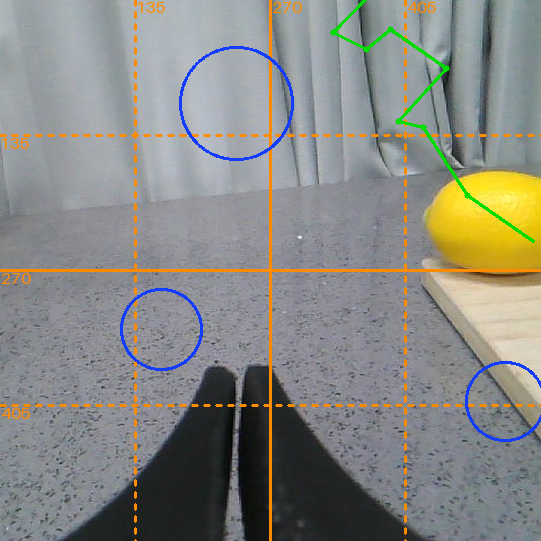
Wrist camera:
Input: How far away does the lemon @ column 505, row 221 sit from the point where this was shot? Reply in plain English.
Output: Looking through the camera, the lemon @ column 505, row 221 is about 32.2 cm away.
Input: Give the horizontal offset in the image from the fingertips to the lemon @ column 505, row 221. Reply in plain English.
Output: Lining my fingers up with the lemon @ column 505, row 221 takes a sideways move of 15.6 cm to the right.
